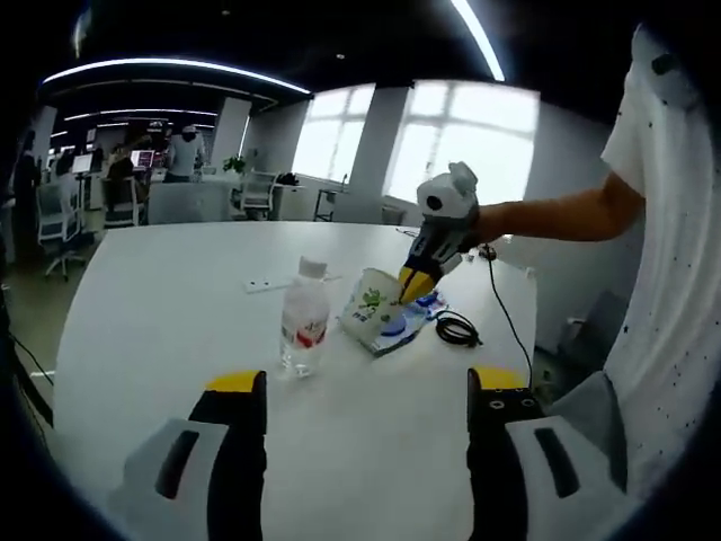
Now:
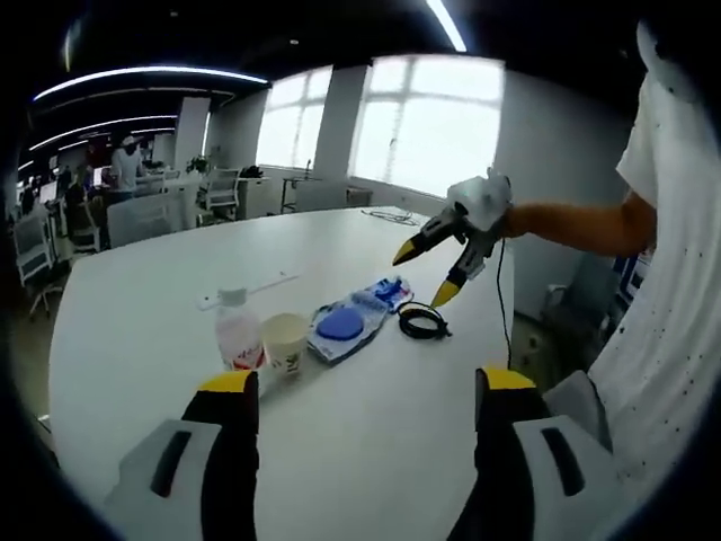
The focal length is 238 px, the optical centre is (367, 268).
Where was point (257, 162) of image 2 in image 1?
[293, 171]
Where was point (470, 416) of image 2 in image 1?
hidden
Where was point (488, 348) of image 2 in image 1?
[513, 360]
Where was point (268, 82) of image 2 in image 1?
[310, 93]
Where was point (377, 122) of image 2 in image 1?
[416, 144]
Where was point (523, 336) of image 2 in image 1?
[537, 367]
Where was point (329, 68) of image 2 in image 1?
[371, 86]
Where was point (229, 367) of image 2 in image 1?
[287, 341]
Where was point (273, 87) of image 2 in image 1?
[315, 98]
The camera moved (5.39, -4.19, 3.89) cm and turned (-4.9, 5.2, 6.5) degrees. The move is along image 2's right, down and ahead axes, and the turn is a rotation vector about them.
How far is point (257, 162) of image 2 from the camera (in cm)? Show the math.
Same point in image 1: (293, 171)
Lens distortion: too large to triangulate
Depth by eye ≈ 401.1 cm
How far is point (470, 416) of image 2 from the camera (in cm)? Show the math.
Same point in image 1: hidden, so can't triangulate
Depth by eye ≈ 29.6 cm
